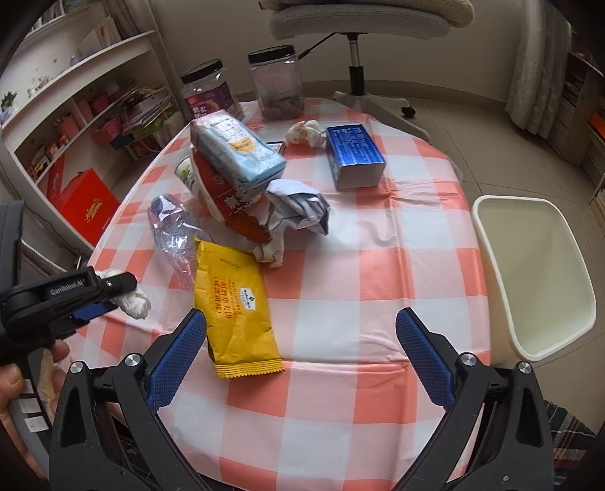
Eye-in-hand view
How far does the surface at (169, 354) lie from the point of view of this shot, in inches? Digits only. 2.8
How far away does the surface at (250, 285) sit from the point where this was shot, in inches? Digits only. 8.3
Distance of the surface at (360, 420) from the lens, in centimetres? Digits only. 14.7
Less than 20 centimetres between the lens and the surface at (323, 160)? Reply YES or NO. NO
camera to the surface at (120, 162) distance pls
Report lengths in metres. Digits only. 1.117
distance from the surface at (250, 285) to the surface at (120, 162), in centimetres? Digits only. 158.3
